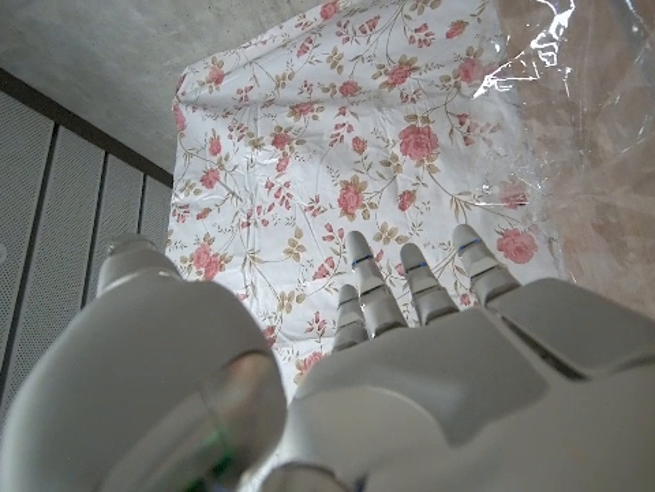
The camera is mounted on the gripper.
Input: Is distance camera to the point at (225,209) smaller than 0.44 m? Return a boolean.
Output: False
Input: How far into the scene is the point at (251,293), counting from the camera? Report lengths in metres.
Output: 0.69
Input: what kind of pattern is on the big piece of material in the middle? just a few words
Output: pink roses with leafy stems
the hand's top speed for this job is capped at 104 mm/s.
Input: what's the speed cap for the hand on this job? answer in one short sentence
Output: the hand's speed is capped at 104 mm/s.
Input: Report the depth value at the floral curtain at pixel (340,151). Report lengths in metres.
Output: 0.70
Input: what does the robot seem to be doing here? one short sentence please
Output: it seems to be reaching toward a piece of cloth or sheeting, maybe to handle it.
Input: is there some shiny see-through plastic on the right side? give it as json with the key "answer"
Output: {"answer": "yes"}
